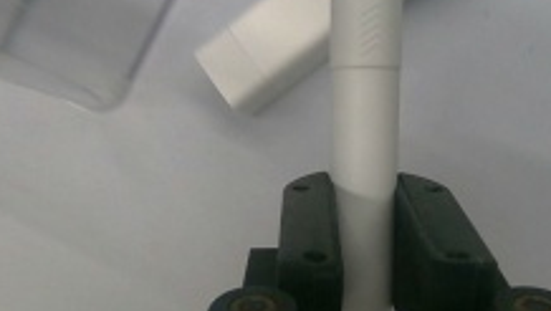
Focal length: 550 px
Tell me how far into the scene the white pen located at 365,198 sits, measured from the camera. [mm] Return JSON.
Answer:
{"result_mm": 86}
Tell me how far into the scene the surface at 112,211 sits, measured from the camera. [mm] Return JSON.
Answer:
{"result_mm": 165}
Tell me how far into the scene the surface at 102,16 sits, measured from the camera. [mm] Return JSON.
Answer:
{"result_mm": 171}
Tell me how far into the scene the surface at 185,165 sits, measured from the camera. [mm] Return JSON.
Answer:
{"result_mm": 163}
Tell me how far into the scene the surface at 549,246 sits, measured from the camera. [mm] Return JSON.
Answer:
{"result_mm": 144}
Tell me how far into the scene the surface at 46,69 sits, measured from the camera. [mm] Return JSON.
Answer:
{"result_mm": 172}
